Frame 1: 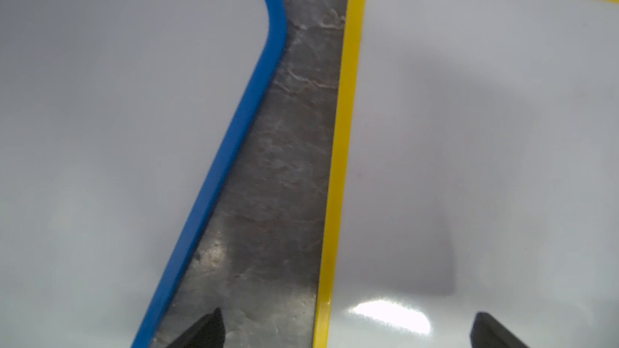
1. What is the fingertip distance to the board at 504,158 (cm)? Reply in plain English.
The board at 504,158 lies roughly 9.0 cm from the fingertips.
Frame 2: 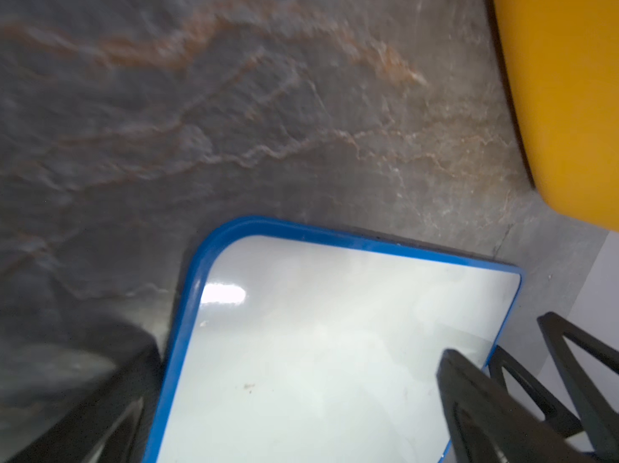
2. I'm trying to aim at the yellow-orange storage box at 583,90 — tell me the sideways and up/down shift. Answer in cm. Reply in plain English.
The horizontal and vertical correction to target the yellow-orange storage box at 583,90 is 12.6 cm right and 7.6 cm up.
